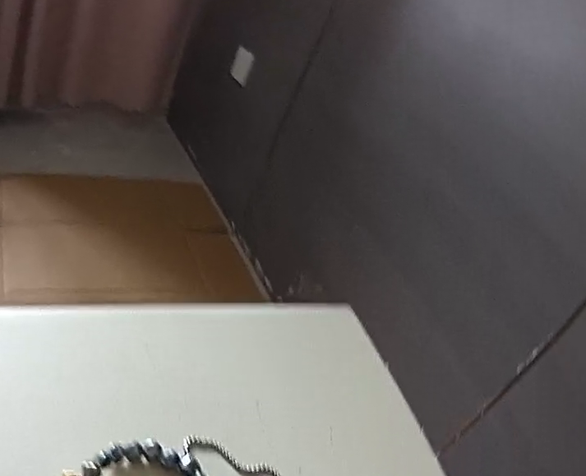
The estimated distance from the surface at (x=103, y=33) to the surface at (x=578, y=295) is 1356mm.
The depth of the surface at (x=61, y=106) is 1434mm.
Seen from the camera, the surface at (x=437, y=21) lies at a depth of 755mm.
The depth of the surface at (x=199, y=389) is 264mm.
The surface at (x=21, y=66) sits 1263mm from the camera.
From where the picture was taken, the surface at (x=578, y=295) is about 544mm away.
